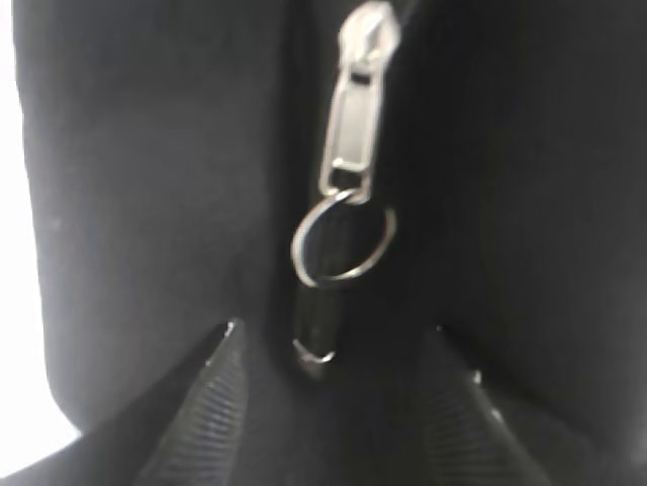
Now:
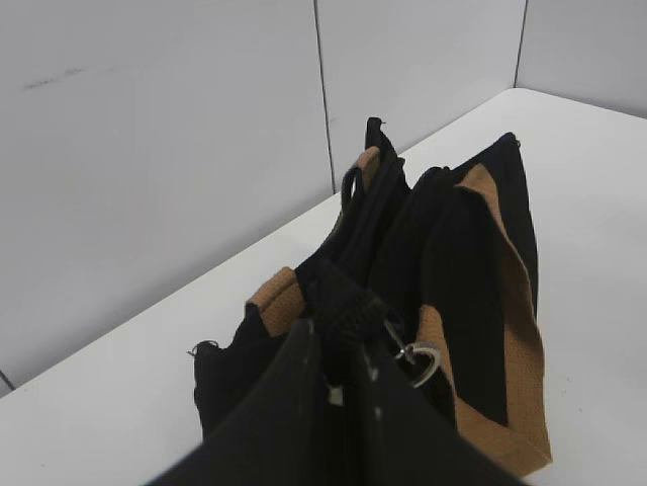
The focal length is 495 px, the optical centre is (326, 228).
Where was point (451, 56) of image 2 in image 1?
out of view
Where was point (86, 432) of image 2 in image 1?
out of view
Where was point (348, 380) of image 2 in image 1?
on the gripper
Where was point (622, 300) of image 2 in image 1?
out of view
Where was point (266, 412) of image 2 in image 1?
on the gripper
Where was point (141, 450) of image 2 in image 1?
out of view
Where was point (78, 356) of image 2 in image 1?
out of view
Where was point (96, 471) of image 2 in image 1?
out of view
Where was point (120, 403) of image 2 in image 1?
out of view
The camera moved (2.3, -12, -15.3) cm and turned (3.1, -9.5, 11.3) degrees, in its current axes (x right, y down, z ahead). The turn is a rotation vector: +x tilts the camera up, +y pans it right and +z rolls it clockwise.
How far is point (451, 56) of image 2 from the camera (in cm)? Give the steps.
In image 1: out of view, so can't triangulate
Depth ≈ 65.9 cm
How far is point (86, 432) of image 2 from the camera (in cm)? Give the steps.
In image 1: out of view, so can't triangulate
Depth ≈ 35.5 cm
